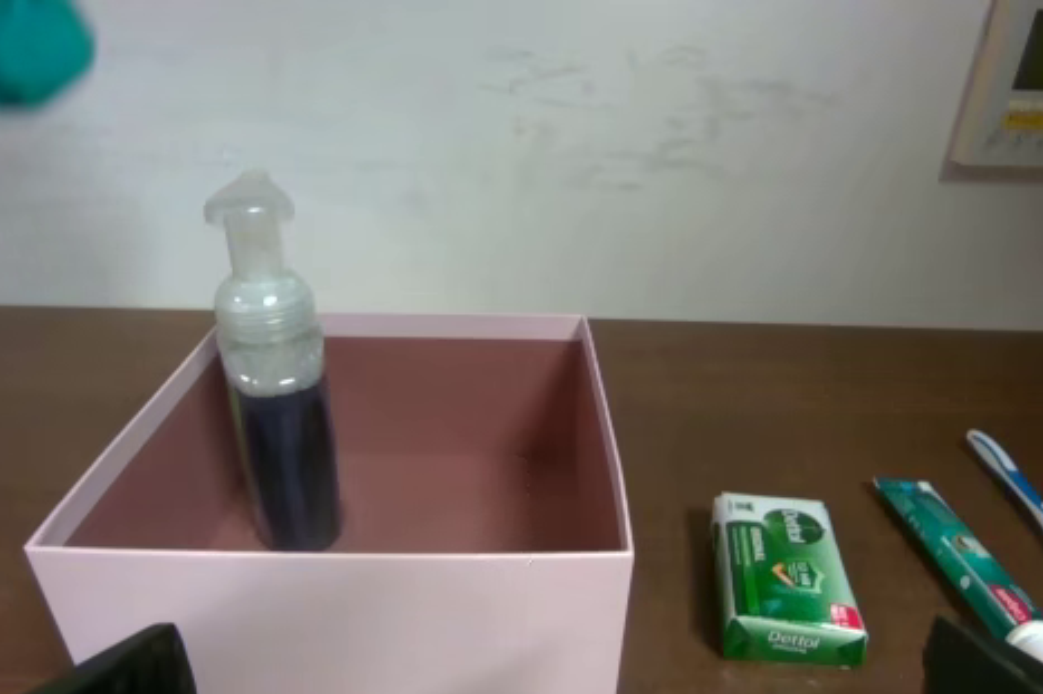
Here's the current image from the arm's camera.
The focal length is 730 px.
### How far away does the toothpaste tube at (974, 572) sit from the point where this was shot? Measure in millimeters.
About 335 mm from the camera.

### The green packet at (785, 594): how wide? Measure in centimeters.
About 5.5 cm.

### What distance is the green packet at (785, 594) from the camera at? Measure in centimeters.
It's 30.7 cm away.

